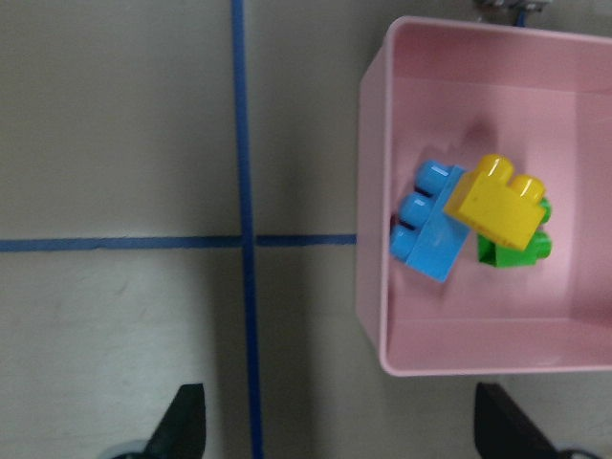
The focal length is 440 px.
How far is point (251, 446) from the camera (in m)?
0.404
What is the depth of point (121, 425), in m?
0.386
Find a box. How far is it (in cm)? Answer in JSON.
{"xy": [373, 192], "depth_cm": 33.1}
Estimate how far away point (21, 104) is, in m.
0.352
